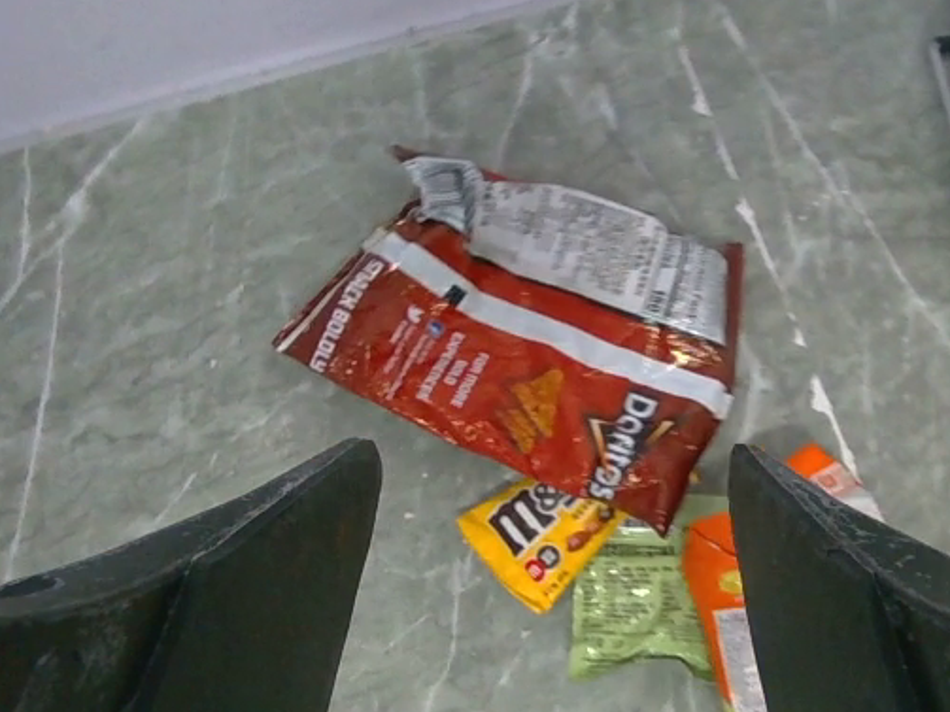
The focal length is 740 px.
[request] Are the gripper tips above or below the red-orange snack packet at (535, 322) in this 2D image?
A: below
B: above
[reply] A
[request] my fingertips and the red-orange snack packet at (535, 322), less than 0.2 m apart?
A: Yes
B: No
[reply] B
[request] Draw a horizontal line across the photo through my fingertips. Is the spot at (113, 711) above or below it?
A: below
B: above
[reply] A
